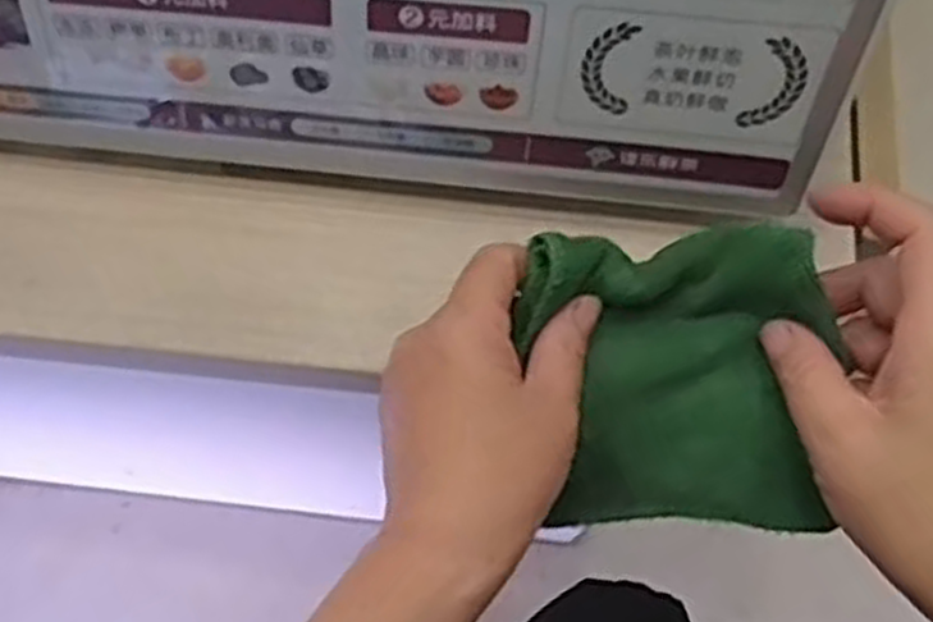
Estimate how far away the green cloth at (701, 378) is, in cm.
36.8
